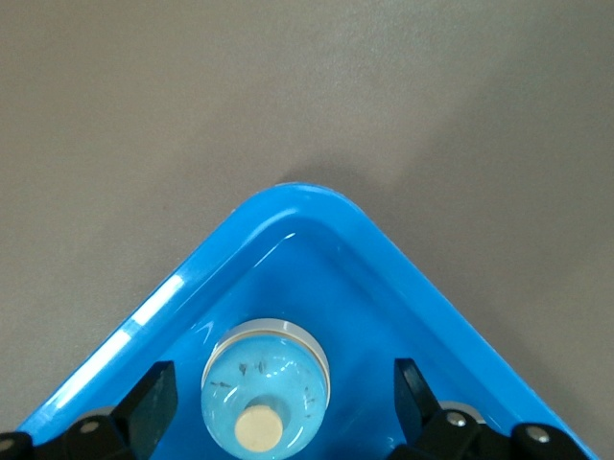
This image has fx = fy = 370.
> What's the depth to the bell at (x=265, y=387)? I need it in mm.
157 millimeters.
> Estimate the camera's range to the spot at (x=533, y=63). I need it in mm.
181 millimeters.
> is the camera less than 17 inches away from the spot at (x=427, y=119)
Yes.
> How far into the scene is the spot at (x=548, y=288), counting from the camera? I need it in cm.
19.5 centimeters.
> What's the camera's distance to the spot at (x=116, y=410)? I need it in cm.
11.4 centimeters.
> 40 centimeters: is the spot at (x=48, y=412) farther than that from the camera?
No.
